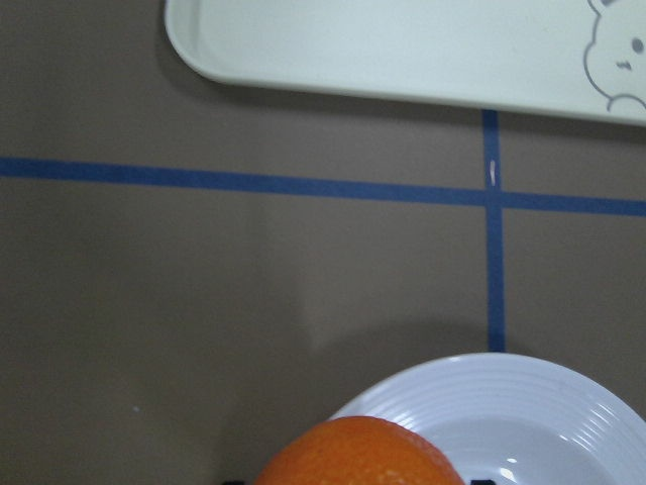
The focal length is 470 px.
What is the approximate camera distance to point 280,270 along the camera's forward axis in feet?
0.796

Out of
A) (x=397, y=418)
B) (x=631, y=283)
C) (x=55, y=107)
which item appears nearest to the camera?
(x=397, y=418)

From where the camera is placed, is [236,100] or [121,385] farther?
[236,100]

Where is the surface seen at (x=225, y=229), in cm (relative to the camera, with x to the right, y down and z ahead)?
(-5.0, -0.8, 24.2)

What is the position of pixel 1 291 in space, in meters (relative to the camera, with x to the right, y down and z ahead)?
(-0.150, 0.022, 0.218)

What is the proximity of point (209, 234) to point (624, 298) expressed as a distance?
0.239m

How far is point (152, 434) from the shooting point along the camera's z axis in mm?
218

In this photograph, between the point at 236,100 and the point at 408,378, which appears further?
the point at 236,100

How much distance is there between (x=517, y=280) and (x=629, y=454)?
9.7 centimetres

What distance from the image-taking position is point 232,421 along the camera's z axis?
22.4cm

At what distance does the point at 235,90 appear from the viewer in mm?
256

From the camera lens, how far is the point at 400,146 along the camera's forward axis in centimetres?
26.7

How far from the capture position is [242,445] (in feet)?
0.732

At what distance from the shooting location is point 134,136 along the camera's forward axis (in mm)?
242

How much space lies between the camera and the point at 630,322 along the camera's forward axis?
0.891 ft

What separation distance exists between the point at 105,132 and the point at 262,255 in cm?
10.2

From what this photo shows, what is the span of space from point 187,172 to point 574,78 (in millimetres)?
244

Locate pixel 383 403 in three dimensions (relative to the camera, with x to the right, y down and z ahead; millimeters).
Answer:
(26, 68, 202)

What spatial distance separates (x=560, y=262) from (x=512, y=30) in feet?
0.483

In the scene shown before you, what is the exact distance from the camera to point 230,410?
0.225m

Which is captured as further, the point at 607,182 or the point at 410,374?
the point at 607,182

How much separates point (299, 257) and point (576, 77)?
0.695 ft

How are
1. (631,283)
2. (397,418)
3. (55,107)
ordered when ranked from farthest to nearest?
(631,283) → (55,107) → (397,418)
